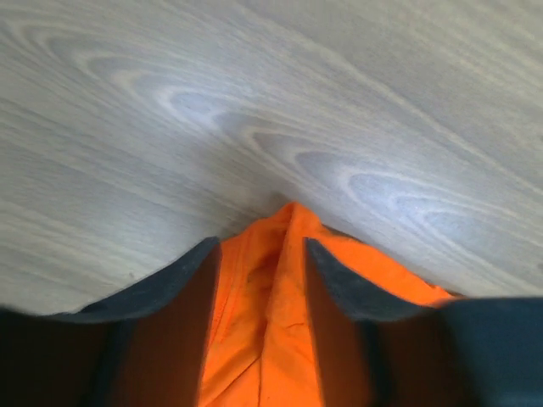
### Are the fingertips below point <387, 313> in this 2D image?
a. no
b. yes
a

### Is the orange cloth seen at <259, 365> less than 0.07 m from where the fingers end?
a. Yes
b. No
b

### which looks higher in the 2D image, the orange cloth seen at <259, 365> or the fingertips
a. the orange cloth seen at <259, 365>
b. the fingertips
b

